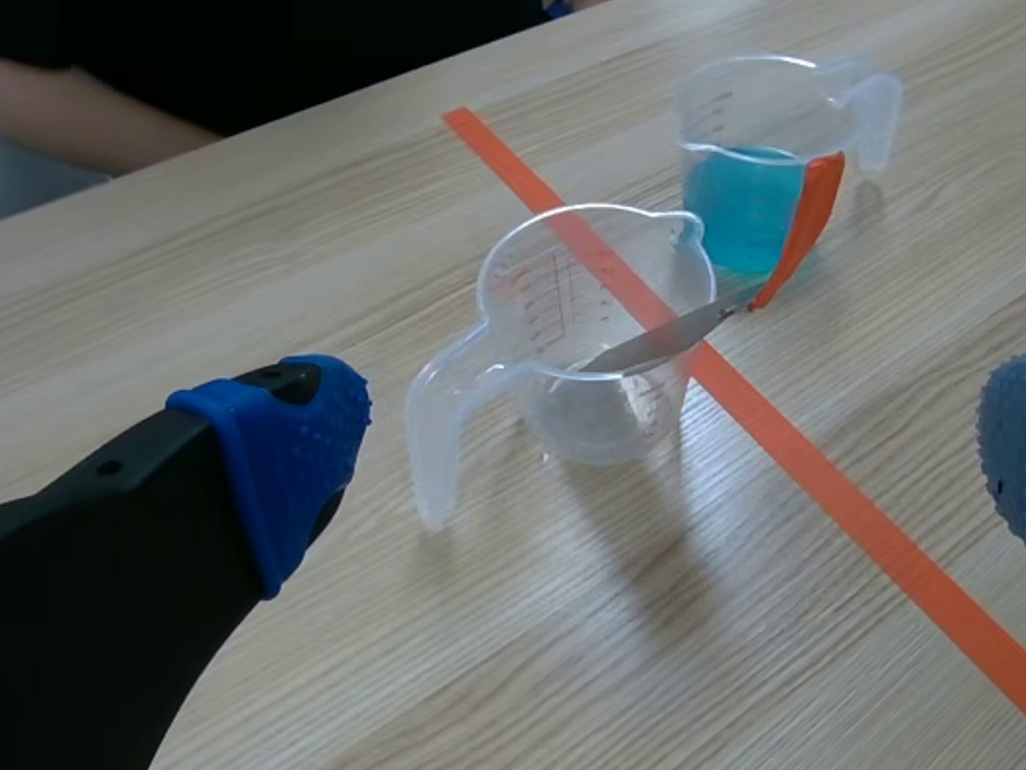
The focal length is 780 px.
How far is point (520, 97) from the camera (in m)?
0.54
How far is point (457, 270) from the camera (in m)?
0.43
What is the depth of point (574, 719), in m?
0.28
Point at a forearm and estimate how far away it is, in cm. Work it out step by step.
Location: (65, 115)
Endpoints: (72, 162), (101, 84)
Size in pixels = sqrt((101 - 72)**2 + (162 - 84)**2) = 83 px
Actual size ~ 6.4 cm
Distance = focal length * actual size / size in pixels = 780 * 6.4 / 83 = 60.1 cm
